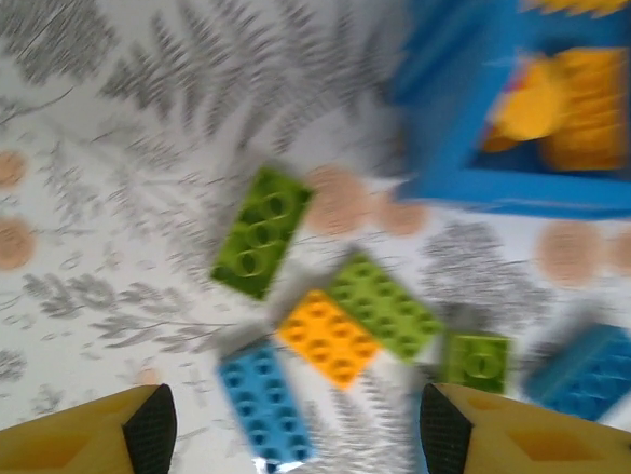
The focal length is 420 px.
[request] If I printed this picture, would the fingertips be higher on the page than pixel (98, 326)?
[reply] No.
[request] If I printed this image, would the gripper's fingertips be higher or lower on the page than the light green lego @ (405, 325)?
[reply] In the image, the gripper's fingertips appear lower than the light green lego @ (405, 325).
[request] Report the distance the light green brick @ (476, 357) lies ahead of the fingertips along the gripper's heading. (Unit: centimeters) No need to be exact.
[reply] 11 centimeters or so.
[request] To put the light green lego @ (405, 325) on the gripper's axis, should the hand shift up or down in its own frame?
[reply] It's down.
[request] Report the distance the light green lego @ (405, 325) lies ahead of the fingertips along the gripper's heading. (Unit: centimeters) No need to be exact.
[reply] 12 centimeters or so.
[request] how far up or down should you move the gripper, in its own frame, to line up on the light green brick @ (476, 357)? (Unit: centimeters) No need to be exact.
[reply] It's 8 centimeters down in the gripper's frame.
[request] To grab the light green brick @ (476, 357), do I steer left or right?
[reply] Easy: right.
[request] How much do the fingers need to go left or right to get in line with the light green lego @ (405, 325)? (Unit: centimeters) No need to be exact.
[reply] 6 centimeters right, roughly.
